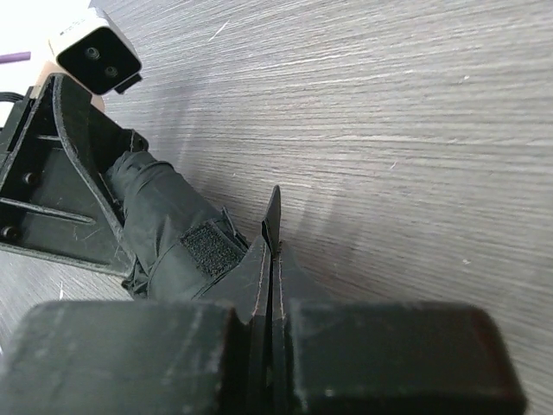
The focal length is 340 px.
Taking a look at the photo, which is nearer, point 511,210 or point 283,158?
point 511,210

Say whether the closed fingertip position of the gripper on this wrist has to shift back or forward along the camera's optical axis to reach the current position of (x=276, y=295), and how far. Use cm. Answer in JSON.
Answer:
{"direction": "back", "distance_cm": 6.2}

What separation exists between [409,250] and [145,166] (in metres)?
0.134

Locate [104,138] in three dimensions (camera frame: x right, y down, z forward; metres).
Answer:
(-0.116, -0.046, 0.225)

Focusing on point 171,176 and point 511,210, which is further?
point 171,176

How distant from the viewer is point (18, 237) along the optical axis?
172 millimetres

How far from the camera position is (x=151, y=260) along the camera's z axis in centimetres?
14.9

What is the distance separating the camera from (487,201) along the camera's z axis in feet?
0.428

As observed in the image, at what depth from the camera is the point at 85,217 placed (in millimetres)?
170

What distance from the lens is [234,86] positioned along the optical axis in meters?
0.253

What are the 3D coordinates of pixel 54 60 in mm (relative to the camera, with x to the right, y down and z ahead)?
(-137, -89, 205)

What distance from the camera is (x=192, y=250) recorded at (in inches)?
5.50

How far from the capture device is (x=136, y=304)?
0.035 meters

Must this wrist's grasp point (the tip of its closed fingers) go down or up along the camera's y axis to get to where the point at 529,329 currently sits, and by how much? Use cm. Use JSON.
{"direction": "down", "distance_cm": 2.3}

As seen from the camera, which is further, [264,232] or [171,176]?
[171,176]

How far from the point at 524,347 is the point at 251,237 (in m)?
0.134

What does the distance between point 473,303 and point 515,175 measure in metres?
0.051

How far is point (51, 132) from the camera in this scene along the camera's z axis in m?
0.186

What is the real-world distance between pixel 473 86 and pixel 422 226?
0.215 feet

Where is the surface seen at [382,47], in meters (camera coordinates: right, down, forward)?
(0.056, -0.085, 0.181)

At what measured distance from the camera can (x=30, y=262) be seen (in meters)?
0.410

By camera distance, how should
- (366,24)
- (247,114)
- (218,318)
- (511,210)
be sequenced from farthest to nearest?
(247,114) → (366,24) → (511,210) → (218,318)

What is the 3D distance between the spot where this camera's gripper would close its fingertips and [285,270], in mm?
44

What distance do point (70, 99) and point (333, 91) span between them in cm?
14.7

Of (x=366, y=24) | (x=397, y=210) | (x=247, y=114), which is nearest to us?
(x=397, y=210)

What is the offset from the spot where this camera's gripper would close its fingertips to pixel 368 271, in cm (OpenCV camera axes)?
(4.3, 1.1, 0.2)

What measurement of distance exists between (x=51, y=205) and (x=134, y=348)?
178 mm
